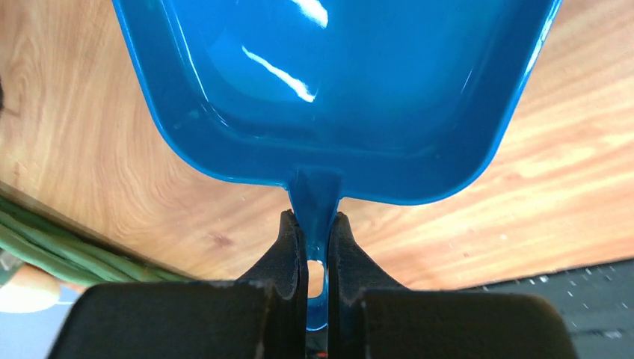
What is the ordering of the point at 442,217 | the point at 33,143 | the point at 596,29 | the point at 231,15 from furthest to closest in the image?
1. the point at 33,143
2. the point at 442,217
3. the point at 231,15
4. the point at 596,29

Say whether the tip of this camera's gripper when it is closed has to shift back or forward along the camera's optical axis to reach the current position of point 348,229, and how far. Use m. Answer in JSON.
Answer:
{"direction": "back", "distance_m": 0.028}

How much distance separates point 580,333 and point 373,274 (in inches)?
7.85

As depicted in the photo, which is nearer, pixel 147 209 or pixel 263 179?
pixel 263 179

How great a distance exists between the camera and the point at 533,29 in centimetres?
8.3

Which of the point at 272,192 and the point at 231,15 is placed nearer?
the point at 231,15

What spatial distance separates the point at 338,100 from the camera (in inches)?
4.88

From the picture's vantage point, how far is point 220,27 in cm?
11.4

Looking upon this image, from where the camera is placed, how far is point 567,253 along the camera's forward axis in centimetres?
15.8

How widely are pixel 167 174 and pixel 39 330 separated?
1.443ft

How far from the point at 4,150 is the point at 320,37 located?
0.239 m

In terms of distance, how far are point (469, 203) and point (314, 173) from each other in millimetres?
77

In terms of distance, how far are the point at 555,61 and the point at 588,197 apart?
66 mm

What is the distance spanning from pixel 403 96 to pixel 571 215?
94 millimetres

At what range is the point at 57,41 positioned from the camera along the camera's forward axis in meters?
0.139

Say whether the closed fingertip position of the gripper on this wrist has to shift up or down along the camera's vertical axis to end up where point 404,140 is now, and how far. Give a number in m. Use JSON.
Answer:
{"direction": "up", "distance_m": 0.034}

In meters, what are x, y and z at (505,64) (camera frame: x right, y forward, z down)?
(0.054, 0.094, -0.035)

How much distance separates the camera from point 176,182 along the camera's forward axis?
0.193 meters

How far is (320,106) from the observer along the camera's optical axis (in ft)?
0.415

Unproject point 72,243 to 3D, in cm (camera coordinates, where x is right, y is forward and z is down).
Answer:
(-21.3, 27.1, 5.1)

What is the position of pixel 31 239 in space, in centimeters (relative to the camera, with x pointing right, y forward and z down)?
(-23.0, 25.2, 4.5)

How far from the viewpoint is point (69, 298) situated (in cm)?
46.5

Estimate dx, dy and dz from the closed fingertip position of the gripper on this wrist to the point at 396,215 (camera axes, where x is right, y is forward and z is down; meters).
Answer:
(0.040, 0.019, 0.000)

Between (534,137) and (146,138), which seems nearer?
(534,137)

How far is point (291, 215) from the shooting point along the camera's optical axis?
128 millimetres

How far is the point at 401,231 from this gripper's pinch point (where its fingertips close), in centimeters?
5.2

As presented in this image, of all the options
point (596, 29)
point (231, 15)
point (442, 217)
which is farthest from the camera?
point (442, 217)
